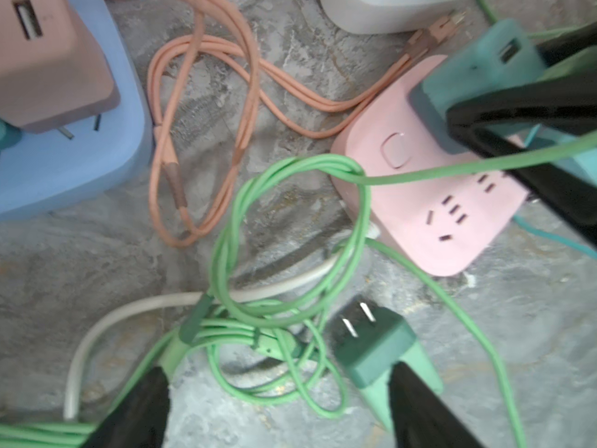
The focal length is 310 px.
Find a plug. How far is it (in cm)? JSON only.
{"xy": [380, 344], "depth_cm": 16.1}
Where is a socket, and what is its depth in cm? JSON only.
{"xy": [440, 218], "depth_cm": 16.5}
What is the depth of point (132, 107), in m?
0.141
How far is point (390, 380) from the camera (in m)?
0.092
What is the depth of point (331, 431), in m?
0.179
